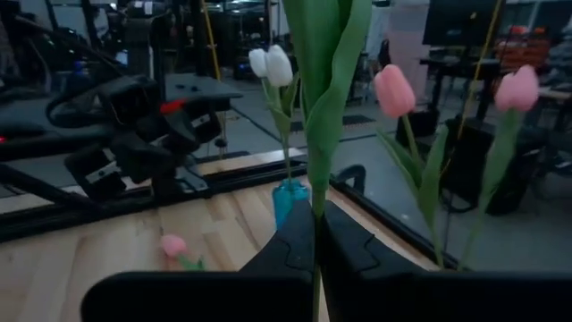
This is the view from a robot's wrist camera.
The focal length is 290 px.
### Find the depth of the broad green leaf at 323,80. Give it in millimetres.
71 mm

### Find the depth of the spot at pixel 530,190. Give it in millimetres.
2293 mm

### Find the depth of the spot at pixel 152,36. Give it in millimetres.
514 mm

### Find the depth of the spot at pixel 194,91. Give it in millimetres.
997 mm

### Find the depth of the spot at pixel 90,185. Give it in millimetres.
321 mm

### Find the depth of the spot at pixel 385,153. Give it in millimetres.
3111 mm

